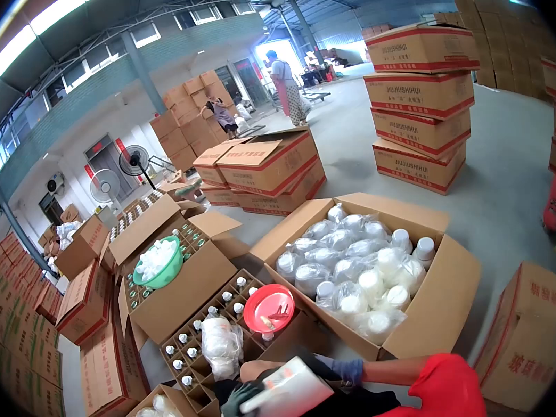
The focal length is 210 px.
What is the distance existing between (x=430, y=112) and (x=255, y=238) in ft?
4.833

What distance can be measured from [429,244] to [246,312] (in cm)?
84.6

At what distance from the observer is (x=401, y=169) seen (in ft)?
4.773

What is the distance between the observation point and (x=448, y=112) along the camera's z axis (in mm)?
839

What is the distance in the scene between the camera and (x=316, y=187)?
5.942 feet

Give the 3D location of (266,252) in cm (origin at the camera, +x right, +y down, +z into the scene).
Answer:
(-6.1, 23.2, 110.1)

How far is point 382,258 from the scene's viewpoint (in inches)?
30.09

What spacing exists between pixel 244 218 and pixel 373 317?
147.1cm

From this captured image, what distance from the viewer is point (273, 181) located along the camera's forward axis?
4.740 feet

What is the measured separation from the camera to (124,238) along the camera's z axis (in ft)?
4.498

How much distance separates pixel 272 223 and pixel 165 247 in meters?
0.863

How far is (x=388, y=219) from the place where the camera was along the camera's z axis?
0.936 m

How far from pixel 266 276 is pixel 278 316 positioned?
0.557m

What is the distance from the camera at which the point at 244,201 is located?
2.011 metres

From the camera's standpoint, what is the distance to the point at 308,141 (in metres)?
1.601

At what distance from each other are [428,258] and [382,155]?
42.81 inches

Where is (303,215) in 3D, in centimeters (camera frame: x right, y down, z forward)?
(14.7, 4.0, 124.3)

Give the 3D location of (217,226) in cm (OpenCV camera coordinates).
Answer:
(-37.9, 11.6, 130.5)
